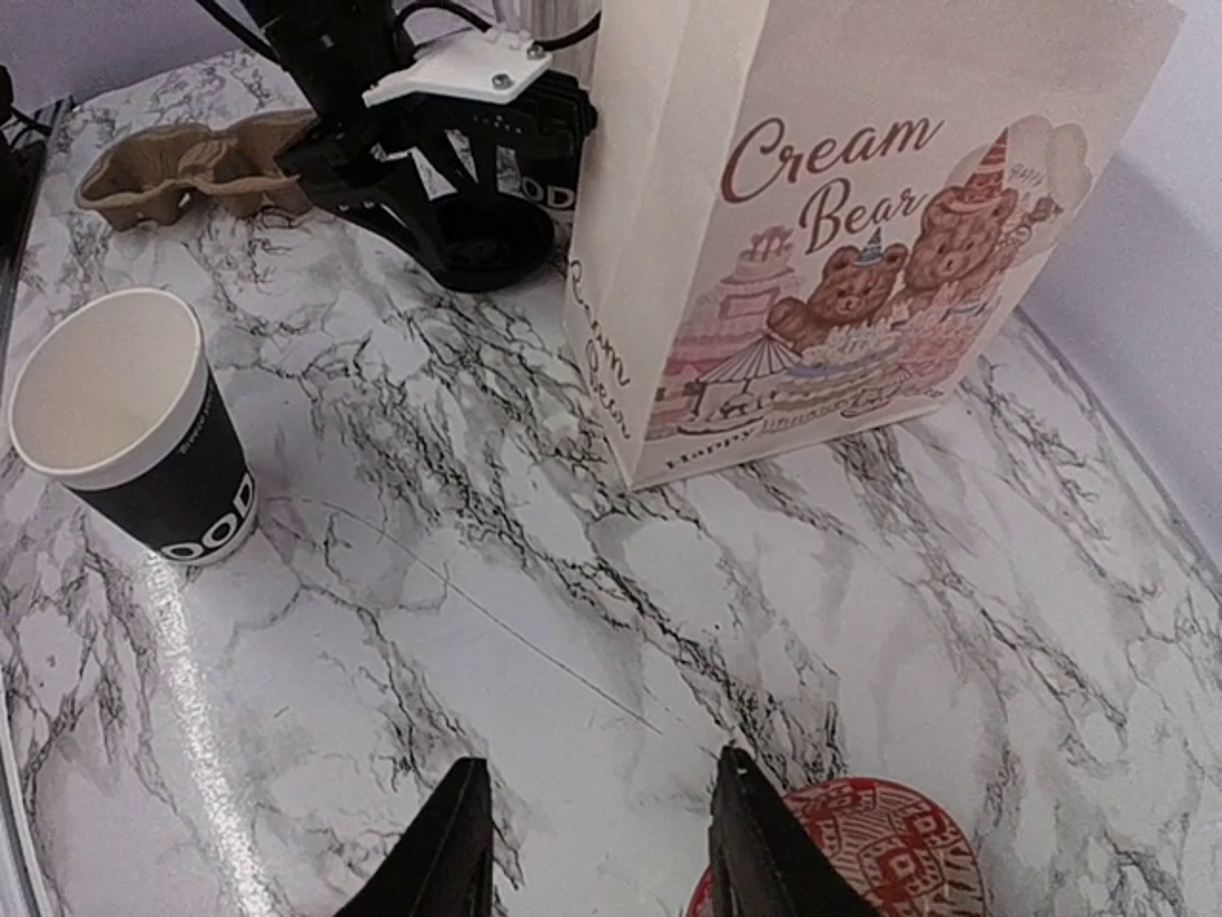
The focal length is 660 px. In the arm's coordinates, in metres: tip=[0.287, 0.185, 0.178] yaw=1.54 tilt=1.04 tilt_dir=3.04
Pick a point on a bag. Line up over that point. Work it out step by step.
Bag: at (829, 186)
Where the gripper would land: (549, 819)
Error right in the image ~ 0.074 m
Error up in the image ~ 0.165 m
Image right, in the arm's axes = (cos(yaw), sin(yaw)) = (cos(1.54), sin(1.54)) = (0.031, 1.000)
Image up, in the arm's axes = (-sin(yaw), cos(yaw)) = (-1.000, 0.031)
Move = error right * image right + error up * image up = 0.074 * (0.031, 1.000) + 0.165 * (-1.000, 0.031) = (-0.163, 0.079) m
New position = tip + move = (0.287, 0.185) + (-0.163, 0.079) = (0.124, 0.264) m
Length of the move = sqrt((-0.163)**2 + 0.079**2) = 0.181 m
Lined up already (within 0.02 m)? 0.181 >= 0.02, so no
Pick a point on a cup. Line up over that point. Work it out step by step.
Cup: at (117, 415)
Where the gripper would land: (549, 819)
Error right in the image ~ -0.206 m
Error up in the image ~ 0.143 m
Image right, in the arm's axes = (cos(yaw), sin(yaw)) = (cos(1.54), sin(1.54)) = (0.031, 1.000)
Image up, in the arm's axes = (-sin(yaw), cos(yaw)) = (-1.000, 0.031)
Move = error right * image right + error up * image up = -0.206 * (0.031, 1.000) + 0.143 * (-1.000, 0.031) = (-0.149, -0.202) m
New position = tip + move = (0.287, 0.185) + (-0.149, -0.202) = (0.138, -0.017) m
Length of the move = sqrt((-0.149)**2 + (-0.202)**2) = 0.251 m
Lined up already (within 0.02 m)? 0.251 >= 0.02, so no
